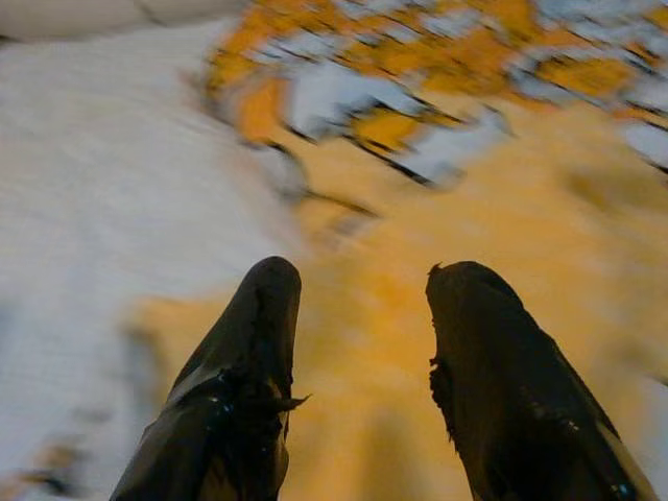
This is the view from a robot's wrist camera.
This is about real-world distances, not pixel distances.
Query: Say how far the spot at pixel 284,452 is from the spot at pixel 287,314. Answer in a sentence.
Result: The distance from the spot at pixel 284,452 to the spot at pixel 287,314 is 2.5 centimetres.
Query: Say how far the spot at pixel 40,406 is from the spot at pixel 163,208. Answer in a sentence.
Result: The distance from the spot at pixel 40,406 to the spot at pixel 163,208 is 20.3 centimetres.
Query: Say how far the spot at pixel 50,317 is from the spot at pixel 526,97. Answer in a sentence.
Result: The distance from the spot at pixel 50,317 to the spot at pixel 526,97 is 51.0 centimetres.
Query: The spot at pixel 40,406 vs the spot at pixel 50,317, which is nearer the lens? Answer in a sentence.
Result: Weighing the spot at pixel 40,406 against the spot at pixel 50,317 for camera distance, the nearer is the spot at pixel 40,406.
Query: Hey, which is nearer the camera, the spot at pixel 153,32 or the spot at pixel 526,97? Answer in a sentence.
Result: Comparing the spot at pixel 153,32 with the spot at pixel 526,97, the nearer to the camera is the spot at pixel 526,97.
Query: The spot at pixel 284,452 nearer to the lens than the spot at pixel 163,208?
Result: Yes
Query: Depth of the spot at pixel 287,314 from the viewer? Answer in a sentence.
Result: In this image, the depth of the spot at pixel 287,314 is roughly 8.5 centimetres.
